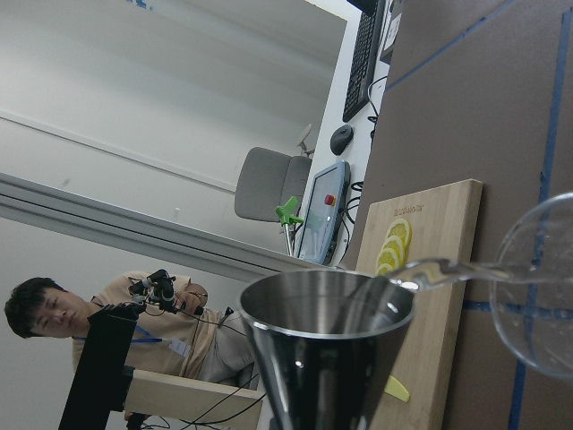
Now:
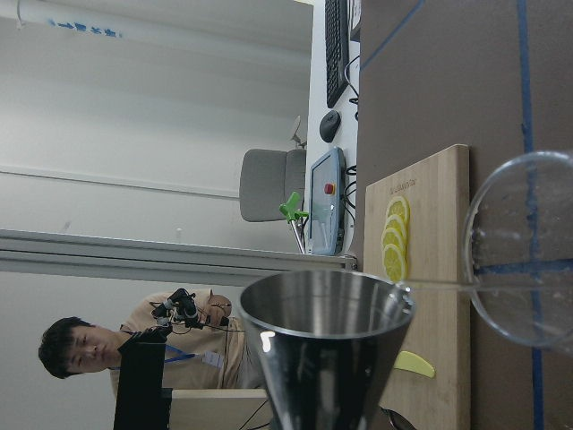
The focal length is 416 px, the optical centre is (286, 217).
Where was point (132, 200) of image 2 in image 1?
[129, 173]
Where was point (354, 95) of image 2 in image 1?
[374, 114]
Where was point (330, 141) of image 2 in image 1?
[339, 154]
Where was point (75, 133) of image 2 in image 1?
[85, 96]
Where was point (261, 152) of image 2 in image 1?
[266, 152]
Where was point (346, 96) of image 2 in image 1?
[365, 113]
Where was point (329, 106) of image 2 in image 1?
[345, 120]
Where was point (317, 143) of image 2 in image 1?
[325, 154]
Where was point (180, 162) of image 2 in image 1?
[183, 145]
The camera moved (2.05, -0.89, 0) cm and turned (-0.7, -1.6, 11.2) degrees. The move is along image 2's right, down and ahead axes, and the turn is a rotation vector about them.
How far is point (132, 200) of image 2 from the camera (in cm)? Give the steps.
Same point in image 1: (129, 173)
Lens distortion: small
Without the rotation = (129, 173) rotated by (0.7, 1.6, -11.2) degrees = (136, 198)
Shift in x = 136 - 132 = 4 px, too small to triangulate
Estimated depth ≈ 255.2 cm
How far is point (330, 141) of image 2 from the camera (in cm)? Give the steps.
Same point in image 1: (339, 154)
Lens distortion: small
Without the rotation = (339, 154) rotated by (0.7, 1.6, -11.2) degrees = (337, 138)
Shift in x = 337 - 330 = 7 px, too small to triangulate
Estimated depth ≈ 125.6 cm
